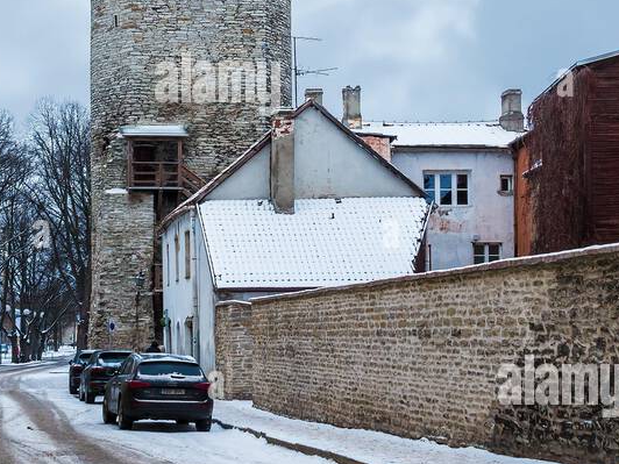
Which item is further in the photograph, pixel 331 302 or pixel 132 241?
pixel 132 241

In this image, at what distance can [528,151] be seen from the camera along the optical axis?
29718mm

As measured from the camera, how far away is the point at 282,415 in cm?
3044

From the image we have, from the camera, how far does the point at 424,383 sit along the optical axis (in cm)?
2104

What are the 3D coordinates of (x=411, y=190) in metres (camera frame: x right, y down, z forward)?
(3.11, -1.29, 46.07)

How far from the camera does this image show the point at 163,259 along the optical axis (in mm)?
55383

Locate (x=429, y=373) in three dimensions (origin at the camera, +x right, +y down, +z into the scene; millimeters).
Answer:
(1641, 1937, 20787)

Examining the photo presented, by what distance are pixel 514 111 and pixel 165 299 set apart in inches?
785

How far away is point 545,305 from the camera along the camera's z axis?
16.6 meters

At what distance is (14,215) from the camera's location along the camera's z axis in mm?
77671

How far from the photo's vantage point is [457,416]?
19591mm

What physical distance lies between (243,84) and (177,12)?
383cm

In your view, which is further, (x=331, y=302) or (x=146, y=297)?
(x=146, y=297)

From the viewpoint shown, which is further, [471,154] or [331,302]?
[471,154]

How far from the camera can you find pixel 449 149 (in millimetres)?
56754

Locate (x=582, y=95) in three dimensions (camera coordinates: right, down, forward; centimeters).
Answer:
(414, -208, 2290)

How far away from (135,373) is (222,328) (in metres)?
11.3

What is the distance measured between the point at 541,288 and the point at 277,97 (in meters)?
42.6

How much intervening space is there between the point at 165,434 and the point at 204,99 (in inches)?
1299

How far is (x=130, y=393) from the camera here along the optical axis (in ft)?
87.1

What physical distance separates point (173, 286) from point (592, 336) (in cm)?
3712
